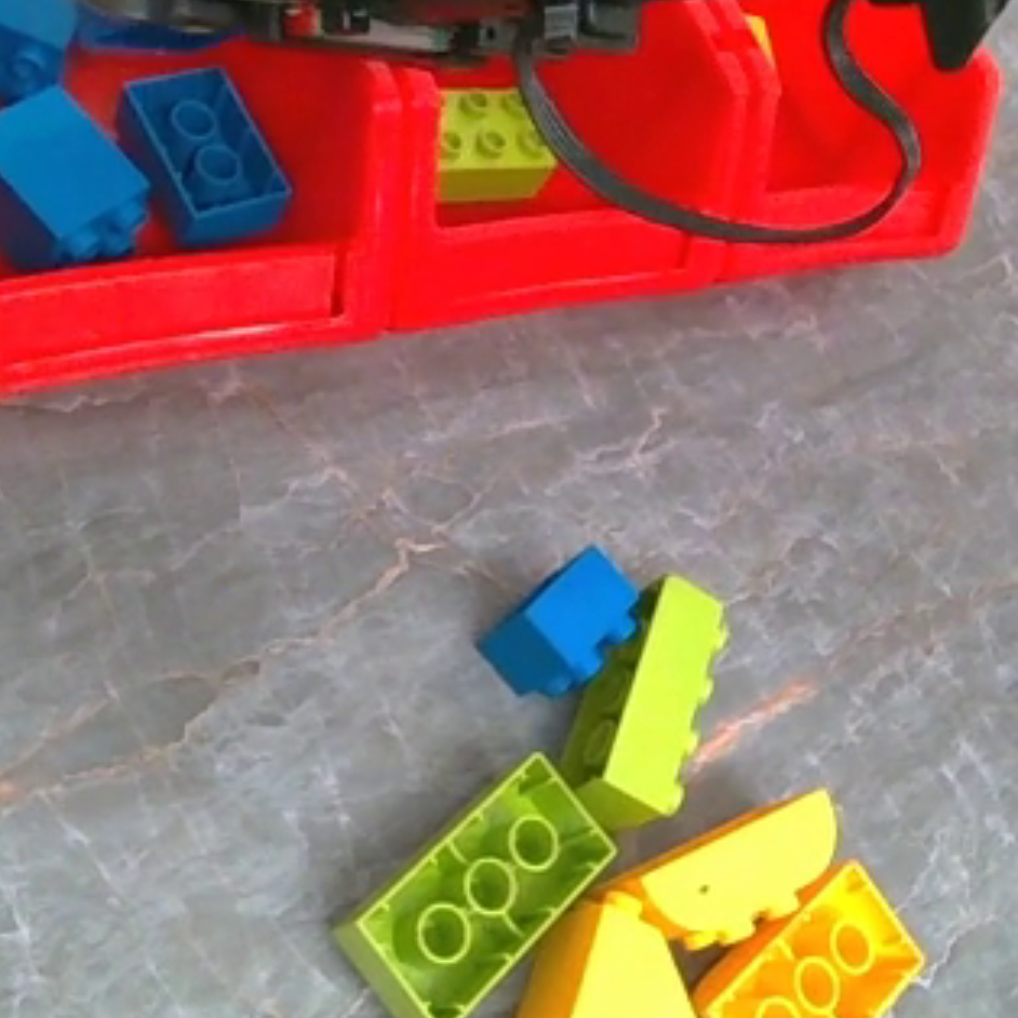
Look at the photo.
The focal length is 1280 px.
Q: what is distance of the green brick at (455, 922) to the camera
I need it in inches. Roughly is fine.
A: roughly 12 in
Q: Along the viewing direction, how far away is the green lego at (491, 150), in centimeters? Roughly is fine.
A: roughly 41 cm
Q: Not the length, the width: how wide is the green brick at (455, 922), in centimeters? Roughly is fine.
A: roughly 3 cm
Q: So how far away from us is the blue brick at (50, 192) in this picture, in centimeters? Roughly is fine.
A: roughly 32 cm
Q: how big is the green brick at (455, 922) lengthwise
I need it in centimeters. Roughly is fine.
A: roughly 7 cm
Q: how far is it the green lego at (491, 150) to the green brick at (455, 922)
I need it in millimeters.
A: roughly 229 mm
